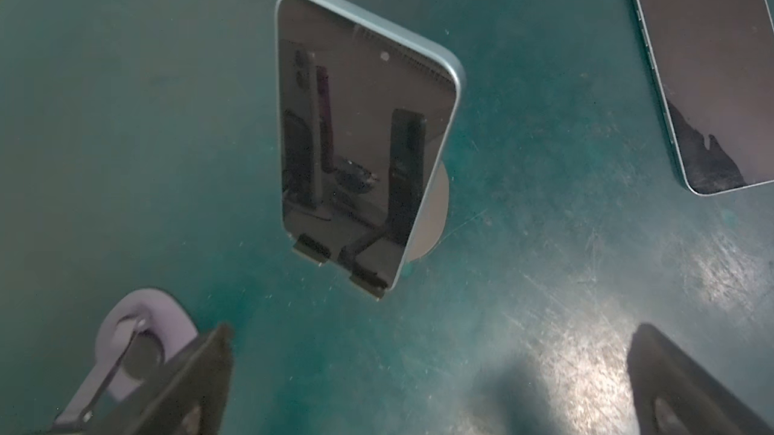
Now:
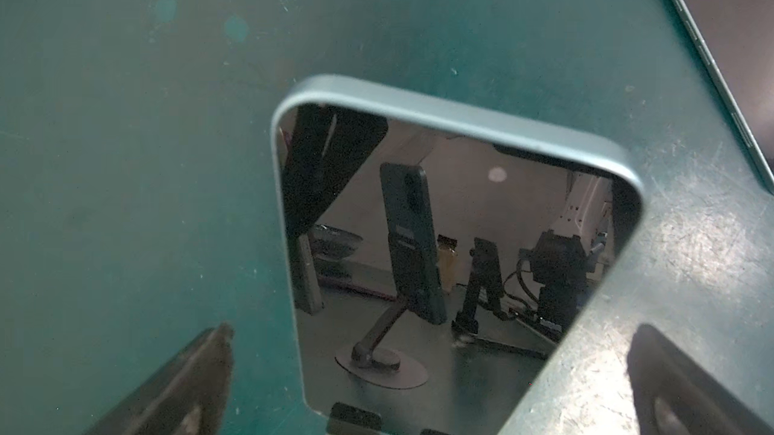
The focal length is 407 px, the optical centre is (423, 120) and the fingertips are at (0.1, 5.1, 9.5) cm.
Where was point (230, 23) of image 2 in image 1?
out of view
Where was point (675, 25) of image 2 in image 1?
[635, 31]
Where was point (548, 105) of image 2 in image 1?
[514, 74]
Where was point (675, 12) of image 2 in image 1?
[635, 21]
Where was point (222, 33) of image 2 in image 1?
out of view
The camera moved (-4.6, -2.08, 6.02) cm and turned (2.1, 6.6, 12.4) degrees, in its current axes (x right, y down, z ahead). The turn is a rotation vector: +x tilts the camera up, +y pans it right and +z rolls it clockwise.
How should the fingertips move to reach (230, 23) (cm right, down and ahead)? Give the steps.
Match in image 1: out of view, so can't triangulate
Estimated depth ~ 24.0 cm
Right of the camera ~ -11.5 cm
Down from the camera ~ -5.3 cm
Offset = (right, down, depth) - fingertips = (-11.5, -5.3, 24.0) - (0.1, 5.1, 9.5) = (-11.6, -10.4, 14.5) cm
Between the fingers? no
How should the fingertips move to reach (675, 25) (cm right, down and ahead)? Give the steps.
Match in image 1: (635, 31)
Lens distortion: small
With the camera's turn undone = (635, 31) rotated by (-2.1, -6.6, -12.4) degrees = (557, 14)
Disparity in x = 557 - 675 = -118 px
Pixels from centre = 557 - 423 = 134 px
Depth = (focal length * move right - pixels from centre * move ahead) / disparity = (407 * (-4.6) - 134 * 6.02) / (-118) = (-1872.2 - 806.68) / (-118) = -2678.88 / (-118) = 22.7 cm
Right of the camera ~ 14.0 cm
Down from the camera ~ -5.0 cm
Offset = (right, down, depth) - fingertips = (14.0, -5.0, 22.7) - (0.1, 5.1, 9.5) = (13.9, -10.1, 13.2) cm
Between the fingers? no
